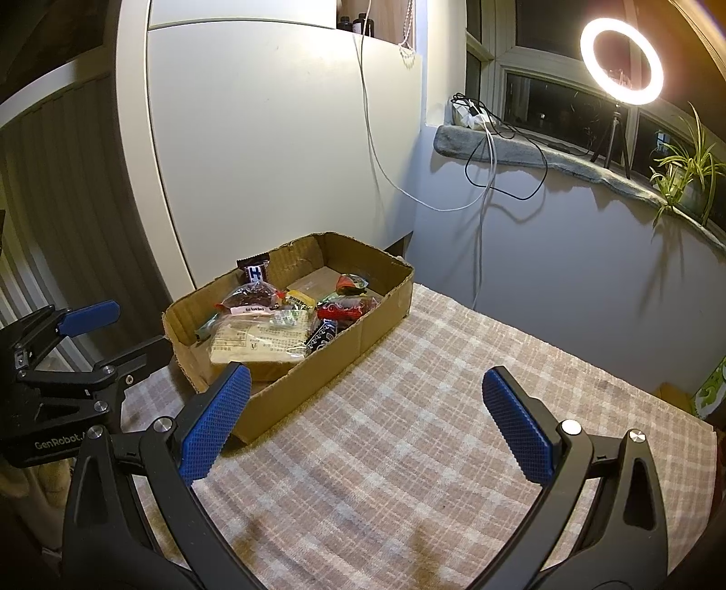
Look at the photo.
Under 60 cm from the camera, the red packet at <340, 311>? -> Yes.
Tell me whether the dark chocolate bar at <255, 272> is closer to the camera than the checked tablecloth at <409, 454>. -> No.
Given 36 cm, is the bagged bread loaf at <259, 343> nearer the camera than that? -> Yes.
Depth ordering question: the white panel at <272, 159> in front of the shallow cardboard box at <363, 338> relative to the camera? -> No.
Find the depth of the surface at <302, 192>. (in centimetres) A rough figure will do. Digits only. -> 44
